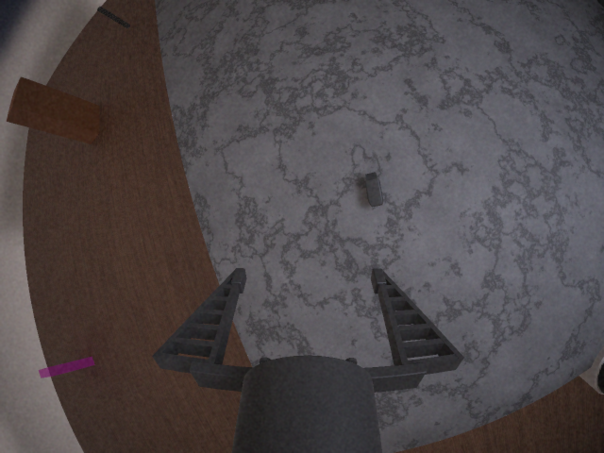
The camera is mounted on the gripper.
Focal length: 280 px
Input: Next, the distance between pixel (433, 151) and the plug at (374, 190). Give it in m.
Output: 0.10
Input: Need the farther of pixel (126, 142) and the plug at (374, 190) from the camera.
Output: pixel (126, 142)
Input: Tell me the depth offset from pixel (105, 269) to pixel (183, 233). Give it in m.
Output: -0.30
